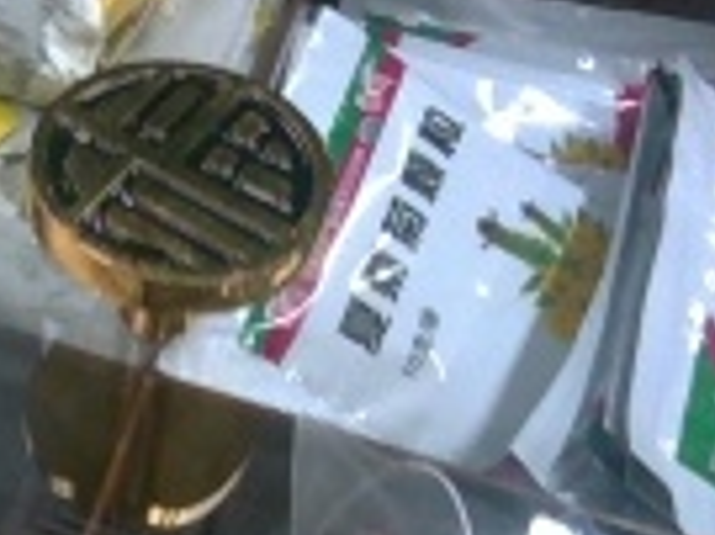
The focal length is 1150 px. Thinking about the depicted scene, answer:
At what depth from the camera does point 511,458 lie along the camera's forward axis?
0.160m

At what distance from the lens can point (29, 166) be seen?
11.8 centimetres

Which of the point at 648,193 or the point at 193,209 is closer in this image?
the point at 193,209

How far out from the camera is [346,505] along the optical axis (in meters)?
0.147

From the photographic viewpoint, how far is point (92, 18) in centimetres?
20.1

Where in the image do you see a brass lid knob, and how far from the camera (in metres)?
(177, 172), 0.121 metres

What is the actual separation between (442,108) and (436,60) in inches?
1.87

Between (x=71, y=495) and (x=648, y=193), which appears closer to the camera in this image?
(x=71, y=495)

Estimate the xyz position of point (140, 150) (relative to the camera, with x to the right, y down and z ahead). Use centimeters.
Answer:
(-2.3, -1.2, 12.2)

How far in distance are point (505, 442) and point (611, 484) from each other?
15mm

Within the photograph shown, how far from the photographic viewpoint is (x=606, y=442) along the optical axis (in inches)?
6.29

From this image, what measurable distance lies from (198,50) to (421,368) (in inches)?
2.49

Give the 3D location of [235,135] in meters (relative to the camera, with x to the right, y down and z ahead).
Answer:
(-0.014, -0.014, 0.127)

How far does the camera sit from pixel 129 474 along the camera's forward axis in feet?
0.486

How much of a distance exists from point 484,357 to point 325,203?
0.202 ft

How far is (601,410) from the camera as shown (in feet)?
0.532

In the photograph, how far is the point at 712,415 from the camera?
0.167 m

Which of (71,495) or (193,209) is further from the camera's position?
(71,495)
